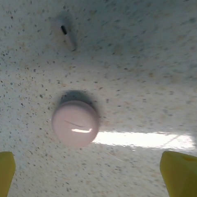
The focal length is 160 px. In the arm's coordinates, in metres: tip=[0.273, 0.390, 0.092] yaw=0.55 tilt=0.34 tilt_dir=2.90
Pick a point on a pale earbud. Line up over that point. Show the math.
Pale earbud: pixel (64, 34)
Going straight down, the gripper lands at: (104, 117)
Offset right in the image ~ -0.034 m
Offset up in the image ~ 0.081 m
Image right, in the arm's axes = (cos(yaw), sin(yaw)) = (cos(0.55), sin(0.55)) = (0.853, 0.523)
Image up, in the arm's axes = (-sin(yaw), cos(yaw)) = (-0.523, 0.853)
Move = offset right * image right + offset up * image up = -0.034 * (0.853, 0.523) + 0.081 * (-0.523, 0.853) = (-0.071, 0.051) m
Target = tip + move = (0.273, 0.390) + (-0.071, 0.051) = (0.202, 0.441) m
Length of the move = sqrt((-0.071)**2 + 0.051**2) = 0.087 m
Lined up before moving (within 0.02 m)? 0.087 >= 0.02, so no
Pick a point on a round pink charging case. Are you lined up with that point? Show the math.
Round pink charging case: pixel (75, 123)
Going straight down, the gripper lands at: (104, 117)
Offset right in the image ~ -0.025 m
Offset up in the image ~ -0.001 m
Image right, in the arm's axes = (cos(yaw), sin(yaw)) = (cos(0.55), sin(0.55)) = (0.853, 0.523)
Image up, in the arm's axes = (-sin(yaw), cos(yaw)) = (-0.523, 0.853)
Move = offset right * image right + offset up * image up = -0.025 * (0.853, 0.523) + (-0.001) * (-0.523, 0.853) = (-0.021, -0.014) m
Target = tip + move = (0.273, 0.390) + (-0.021, -0.014) = (0.252, 0.376) m
Length of the move = sqrt((-0.021)**2 + (-0.014)**2) = 0.025 m
Lined up (within 0.02 m)? 0.025 >= 0.02, so no
